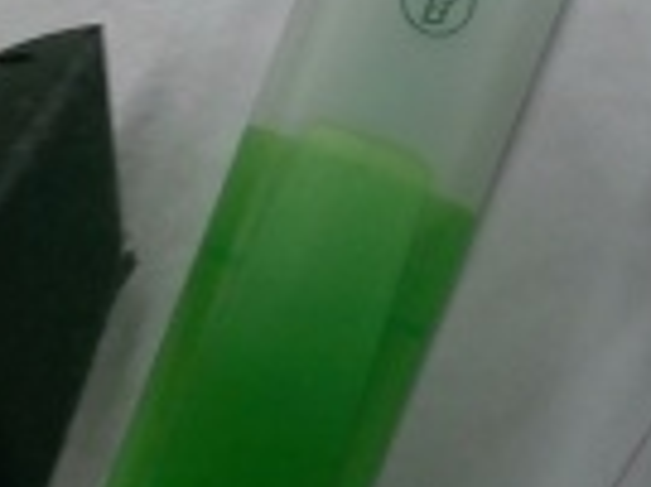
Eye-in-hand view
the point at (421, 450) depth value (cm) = 11.1
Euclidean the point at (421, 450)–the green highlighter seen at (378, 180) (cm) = 3.2
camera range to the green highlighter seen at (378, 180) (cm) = 9.6
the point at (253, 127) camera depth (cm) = 9.9
